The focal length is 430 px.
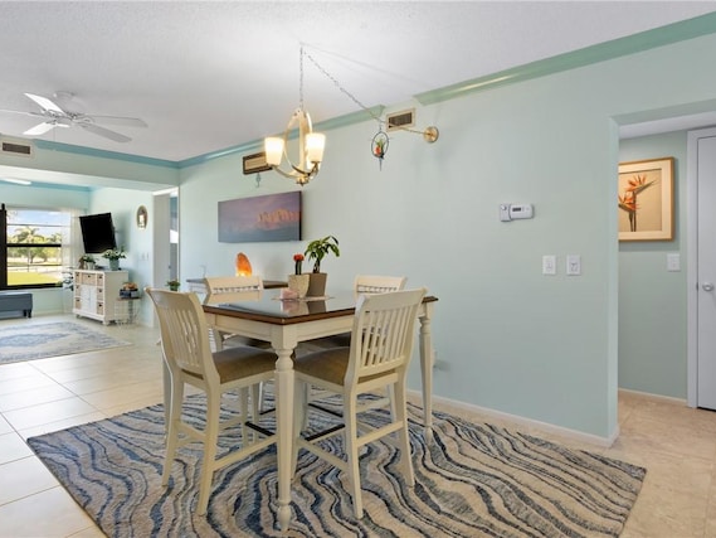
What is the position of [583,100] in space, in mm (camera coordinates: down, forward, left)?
(-1012, 2559, -1352)

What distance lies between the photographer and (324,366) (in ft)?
6.62

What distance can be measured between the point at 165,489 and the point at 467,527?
1.39 m

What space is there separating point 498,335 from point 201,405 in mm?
2193

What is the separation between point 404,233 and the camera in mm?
3413

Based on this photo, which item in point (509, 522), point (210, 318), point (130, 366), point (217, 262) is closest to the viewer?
point (509, 522)

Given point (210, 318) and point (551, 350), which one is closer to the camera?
point (210, 318)

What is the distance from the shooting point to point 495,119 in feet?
9.57

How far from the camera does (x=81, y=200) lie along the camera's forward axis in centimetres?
838

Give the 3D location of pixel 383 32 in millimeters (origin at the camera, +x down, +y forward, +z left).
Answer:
(-1293, 2360, -138)

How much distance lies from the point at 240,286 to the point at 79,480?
146cm

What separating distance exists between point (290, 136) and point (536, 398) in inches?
128

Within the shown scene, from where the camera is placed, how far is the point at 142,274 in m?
7.07

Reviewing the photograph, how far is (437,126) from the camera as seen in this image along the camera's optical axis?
3194mm

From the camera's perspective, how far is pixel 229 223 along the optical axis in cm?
498

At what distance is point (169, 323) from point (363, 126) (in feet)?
7.90

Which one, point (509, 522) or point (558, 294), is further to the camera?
point (558, 294)

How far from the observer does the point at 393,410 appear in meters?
2.46

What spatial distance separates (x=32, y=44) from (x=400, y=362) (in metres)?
2.76

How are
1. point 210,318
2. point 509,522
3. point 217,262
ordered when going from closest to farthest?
point 509,522 → point 210,318 → point 217,262

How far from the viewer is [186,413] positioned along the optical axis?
10.0ft

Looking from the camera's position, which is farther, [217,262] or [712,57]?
[217,262]

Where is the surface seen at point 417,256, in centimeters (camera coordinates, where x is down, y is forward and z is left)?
(-10, 334, -46)
